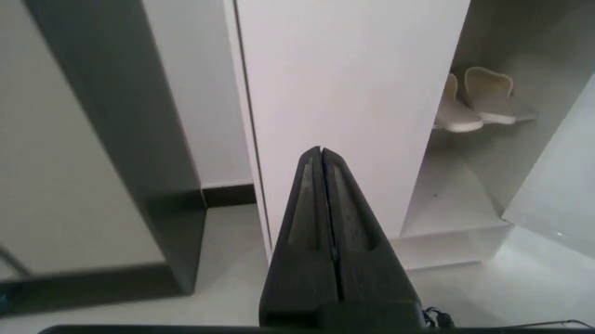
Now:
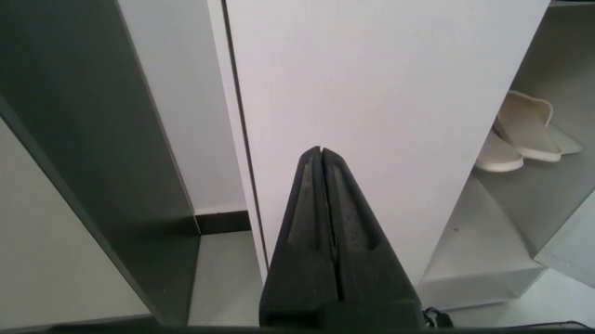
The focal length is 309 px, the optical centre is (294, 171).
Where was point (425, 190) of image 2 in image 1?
[397, 142]
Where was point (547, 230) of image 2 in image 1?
[511, 190]
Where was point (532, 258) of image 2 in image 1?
[500, 217]
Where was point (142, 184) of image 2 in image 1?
[159, 149]
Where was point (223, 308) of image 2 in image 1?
[228, 269]
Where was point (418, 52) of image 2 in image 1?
[380, 21]
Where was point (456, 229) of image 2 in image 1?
[436, 194]
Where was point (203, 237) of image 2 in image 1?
[208, 210]
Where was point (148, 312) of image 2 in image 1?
[164, 261]
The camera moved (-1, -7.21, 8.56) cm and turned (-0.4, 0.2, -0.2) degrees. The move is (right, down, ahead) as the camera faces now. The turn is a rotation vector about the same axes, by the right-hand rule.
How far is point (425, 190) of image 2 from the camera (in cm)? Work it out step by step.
Same point in image 1: (397, 142)
Lens distortion: small
Corrected for the turn = (397, 142) rotated by (0.4, -0.2, 0.2) degrees = (396, 140)
Parallax in y = 140 - 190 = -50 px
Pixels from centre = 140 - 171 = -31 px
Depth = (focal length × move down - pixels from centre × move ahead) / parallax = (309 × (-7.21) - (-31) × 8.56) / (-50) = (-2227.89 - (-265.36)) / (-50) = -1962.53 / (-50) = 39.3 cm
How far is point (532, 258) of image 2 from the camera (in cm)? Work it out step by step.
Same point in image 1: (500, 217)
Lens distortion: small
Corrected for the turn = (500, 217) rotated by (0.4, -0.2, 0.2) degrees = (498, 215)
Parallax in y = 215 - 258 = -43 px
Pixels from centre = 215 - 171 = 44 px
Depth = (focal length × move down - pixels from centre × move ahead) / parallax = (309 × (-7.21) - 44 × 8.56) / (-43) = (-2227.89 - 376.64) / (-43) = -2604.53 / (-43) = 60.6 cm
